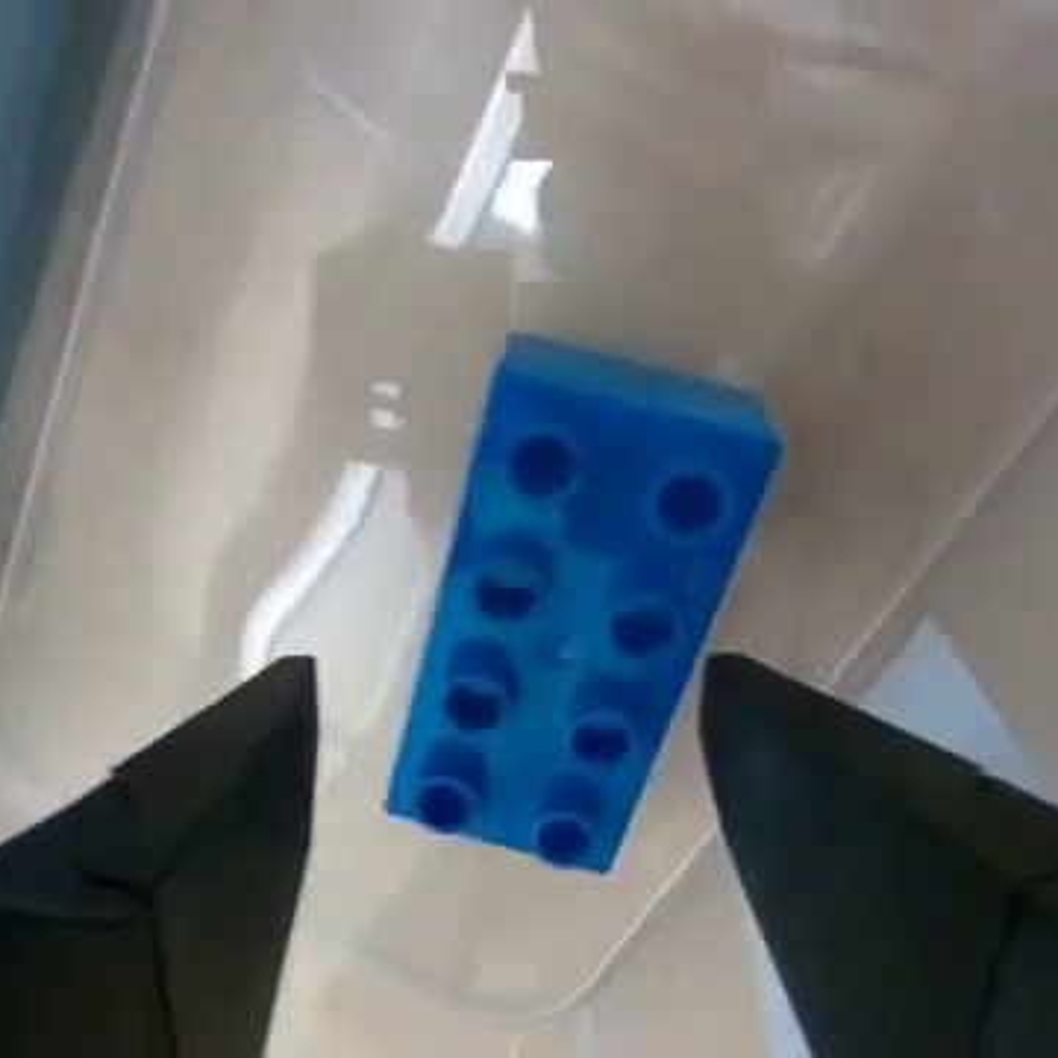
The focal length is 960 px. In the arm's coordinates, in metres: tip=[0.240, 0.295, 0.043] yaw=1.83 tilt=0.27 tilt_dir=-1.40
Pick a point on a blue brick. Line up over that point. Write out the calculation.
Blue brick: pixel (580, 601)
Spot straight below the gripper: (514, 689)
Offset right in the picture ≈ 0.007 m
Offset up in the picture ≈ 0.012 m
Picture right, in the arm's axes = (cos(yaw), sin(yaw)) = (cos(1.83), sin(1.83)) = (-0.256, 0.967)
Picture up, in the arm's axes = (-sin(yaw), cos(yaw)) = (-0.967, -0.256)
Move = offset right · picture right + offset up · picture up = 0.007 · (-0.256, 0.967) + 0.012 · (-0.967, -0.256) = (-0.013, 0.004) m
Target = tip + move = (0.240, 0.295) + (-0.013, 0.004) = (0.227, 0.299) m
Length of the move = √((-0.013)² + 0.004²) = 0.014 m
Lined up already (within 0.02 m)? 0.014 < 0.02, so yes
